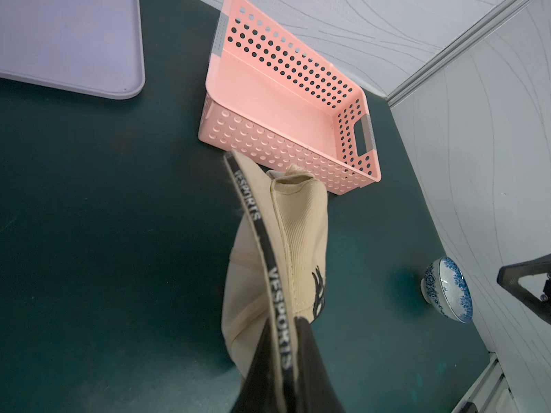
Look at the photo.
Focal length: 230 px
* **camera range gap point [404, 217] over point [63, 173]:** 309 mm
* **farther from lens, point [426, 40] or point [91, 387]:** point [426, 40]
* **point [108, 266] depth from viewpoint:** 216 mm
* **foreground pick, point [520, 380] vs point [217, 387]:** point [217, 387]
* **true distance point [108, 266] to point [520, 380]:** 846 mm
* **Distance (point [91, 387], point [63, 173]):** 170 mm
